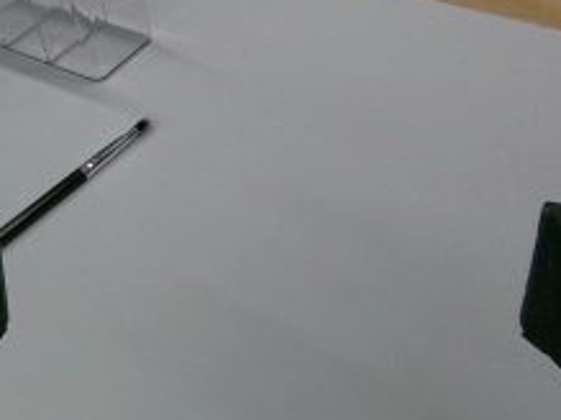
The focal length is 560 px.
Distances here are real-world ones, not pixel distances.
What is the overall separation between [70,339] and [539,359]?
185mm

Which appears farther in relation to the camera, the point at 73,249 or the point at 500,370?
the point at 73,249

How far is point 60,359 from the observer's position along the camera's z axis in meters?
0.22

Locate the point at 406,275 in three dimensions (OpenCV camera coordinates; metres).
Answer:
(0.053, 0.028, 0.252)

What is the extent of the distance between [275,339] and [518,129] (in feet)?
0.61

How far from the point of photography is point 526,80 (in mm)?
347

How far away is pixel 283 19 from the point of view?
0.39 m

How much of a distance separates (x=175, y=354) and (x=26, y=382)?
5.9cm

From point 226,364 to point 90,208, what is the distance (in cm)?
10.6

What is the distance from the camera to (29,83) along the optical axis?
332 mm

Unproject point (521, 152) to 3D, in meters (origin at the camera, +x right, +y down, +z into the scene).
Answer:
(0.124, -0.030, 0.306)

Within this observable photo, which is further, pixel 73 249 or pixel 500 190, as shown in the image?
pixel 500 190

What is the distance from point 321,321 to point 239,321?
34 millimetres

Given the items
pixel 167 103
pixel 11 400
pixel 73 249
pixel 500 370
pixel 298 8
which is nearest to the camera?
pixel 11 400

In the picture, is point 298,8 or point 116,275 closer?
point 116,275

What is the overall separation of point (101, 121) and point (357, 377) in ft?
0.65

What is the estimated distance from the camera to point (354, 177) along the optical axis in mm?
289

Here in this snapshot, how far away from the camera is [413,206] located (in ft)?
0.91

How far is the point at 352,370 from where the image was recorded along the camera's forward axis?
0.22 metres

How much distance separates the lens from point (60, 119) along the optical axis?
311 mm

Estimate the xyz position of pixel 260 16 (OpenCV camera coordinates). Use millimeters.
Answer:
(-15, -137, 388)

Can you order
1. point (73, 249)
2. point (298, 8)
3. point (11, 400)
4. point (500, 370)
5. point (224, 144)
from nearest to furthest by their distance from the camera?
point (11, 400)
point (500, 370)
point (73, 249)
point (224, 144)
point (298, 8)

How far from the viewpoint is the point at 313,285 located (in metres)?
0.25
